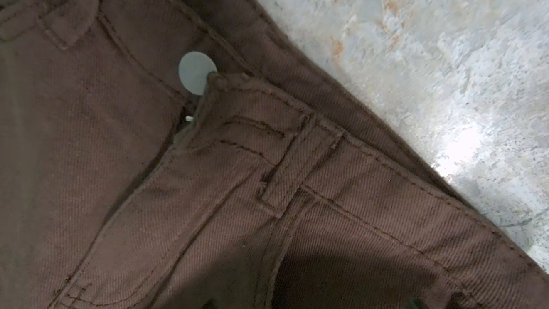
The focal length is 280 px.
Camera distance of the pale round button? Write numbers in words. thirteen centimetres
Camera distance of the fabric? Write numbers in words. fifteen centimetres
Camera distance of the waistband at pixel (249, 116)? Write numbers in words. thirteen centimetres
